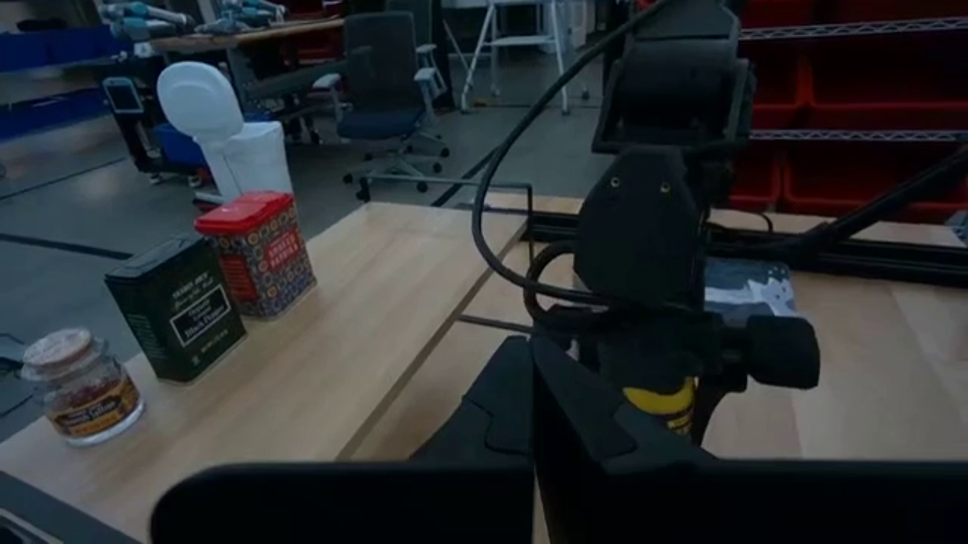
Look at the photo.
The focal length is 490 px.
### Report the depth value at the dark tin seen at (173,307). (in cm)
29.7 cm.

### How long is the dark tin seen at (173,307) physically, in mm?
84 mm.

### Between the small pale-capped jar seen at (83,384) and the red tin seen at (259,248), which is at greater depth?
The red tin.

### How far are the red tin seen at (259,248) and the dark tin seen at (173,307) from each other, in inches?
2.9 in.

